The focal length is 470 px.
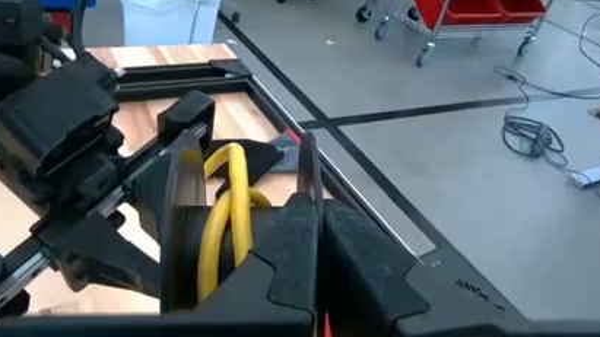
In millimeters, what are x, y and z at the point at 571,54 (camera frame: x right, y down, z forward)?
(2222, -940, 3919)

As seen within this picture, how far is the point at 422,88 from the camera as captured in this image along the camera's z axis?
2.804 metres

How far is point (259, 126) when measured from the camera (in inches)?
28.58

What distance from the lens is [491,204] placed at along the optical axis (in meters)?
2.041

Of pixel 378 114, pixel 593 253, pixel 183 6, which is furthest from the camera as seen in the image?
pixel 378 114

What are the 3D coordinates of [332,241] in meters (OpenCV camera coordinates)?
(0.006, 0.013, 0.089)

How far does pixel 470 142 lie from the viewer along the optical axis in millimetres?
2413

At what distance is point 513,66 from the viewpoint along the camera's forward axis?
3.429m

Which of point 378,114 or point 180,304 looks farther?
point 378,114

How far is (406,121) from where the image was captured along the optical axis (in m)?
2.428

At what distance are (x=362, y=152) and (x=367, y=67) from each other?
92.4cm

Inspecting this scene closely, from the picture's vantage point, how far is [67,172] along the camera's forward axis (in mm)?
252

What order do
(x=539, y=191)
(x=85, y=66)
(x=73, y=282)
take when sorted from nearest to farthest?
(x=85, y=66) < (x=73, y=282) < (x=539, y=191)

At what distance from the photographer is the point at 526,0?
336.3 centimetres

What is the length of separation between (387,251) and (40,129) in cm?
19.7

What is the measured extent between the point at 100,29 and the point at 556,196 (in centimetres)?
239.9

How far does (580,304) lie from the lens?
1.704 m

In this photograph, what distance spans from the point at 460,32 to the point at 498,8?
1.165 feet

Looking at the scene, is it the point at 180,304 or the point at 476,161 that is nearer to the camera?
the point at 180,304

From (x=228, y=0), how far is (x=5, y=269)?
330.8 centimetres

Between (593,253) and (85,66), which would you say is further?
(593,253)

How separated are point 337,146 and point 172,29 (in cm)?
87.1

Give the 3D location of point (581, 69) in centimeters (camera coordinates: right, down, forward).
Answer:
(215.6, -76.7, 367.6)
